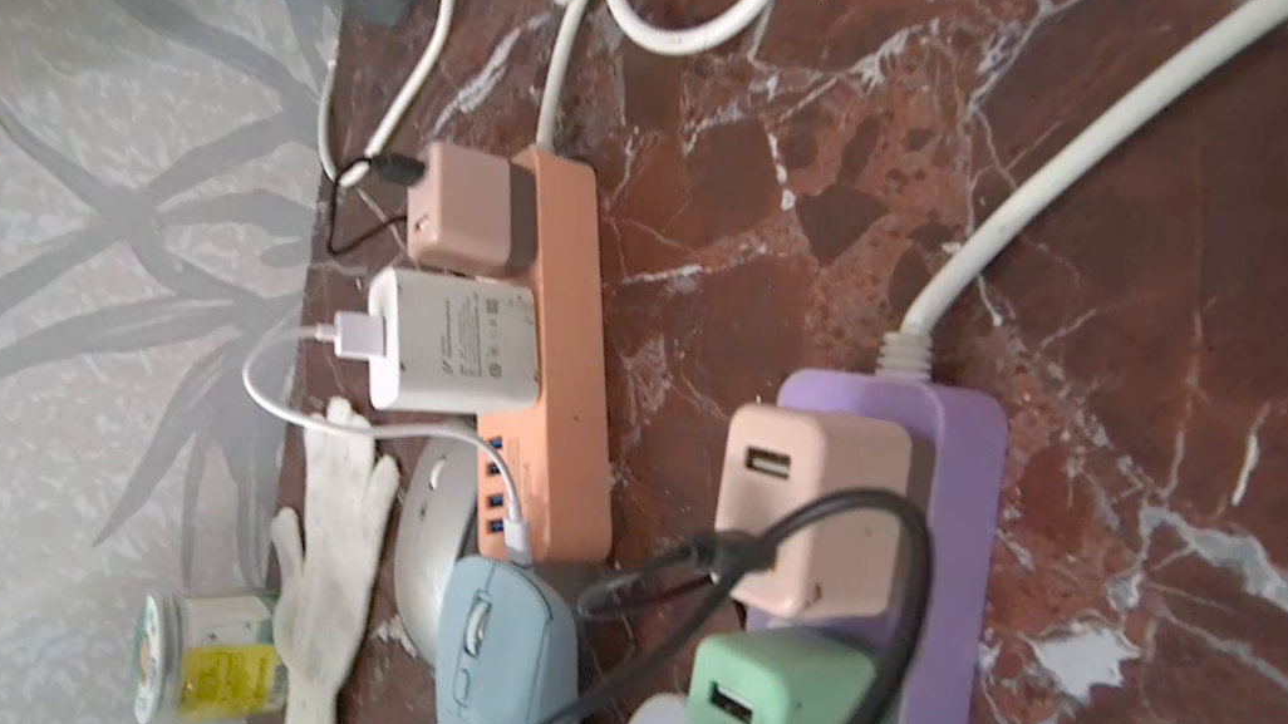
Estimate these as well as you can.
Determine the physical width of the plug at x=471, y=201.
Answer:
~5.0 cm.
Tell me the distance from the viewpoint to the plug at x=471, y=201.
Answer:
~32.2 cm.
